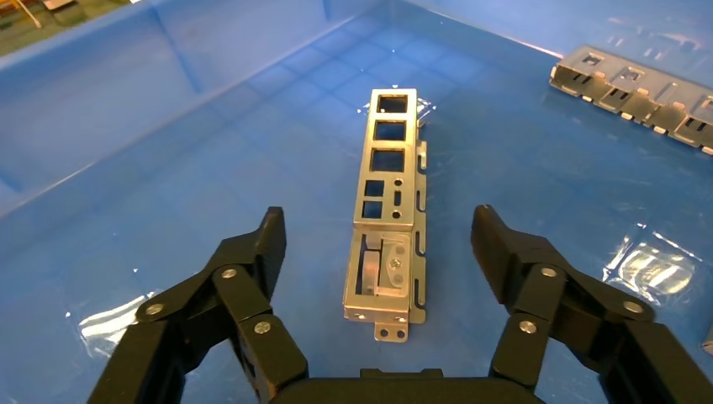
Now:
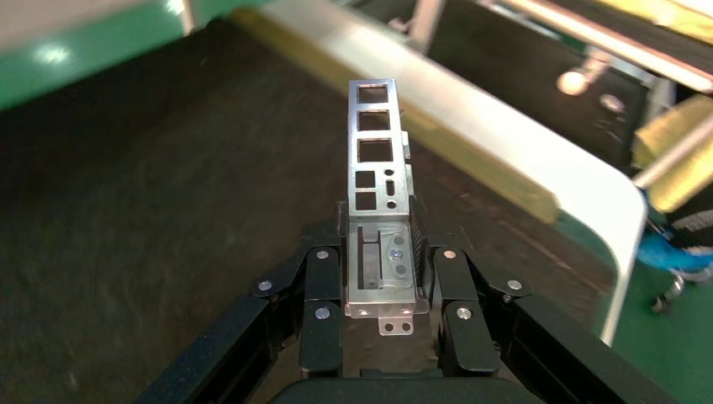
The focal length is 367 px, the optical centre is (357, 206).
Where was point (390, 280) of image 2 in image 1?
moved
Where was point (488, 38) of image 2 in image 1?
out of view
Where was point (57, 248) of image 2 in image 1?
out of view
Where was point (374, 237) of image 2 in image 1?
moved
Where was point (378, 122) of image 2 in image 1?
moved
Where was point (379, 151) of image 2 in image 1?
moved
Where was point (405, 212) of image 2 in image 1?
moved
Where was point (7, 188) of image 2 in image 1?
out of view
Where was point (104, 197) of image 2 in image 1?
out of view
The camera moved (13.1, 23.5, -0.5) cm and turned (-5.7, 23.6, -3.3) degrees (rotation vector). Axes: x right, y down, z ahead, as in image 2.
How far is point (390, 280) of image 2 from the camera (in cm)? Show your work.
Same point in image 1: it moved, so can't triangulate
Estimated depth: about 14.2 cm
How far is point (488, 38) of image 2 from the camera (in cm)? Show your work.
Same point in image 1: out of view, so can't triangulate
Estimated depth: about 131.0 cm
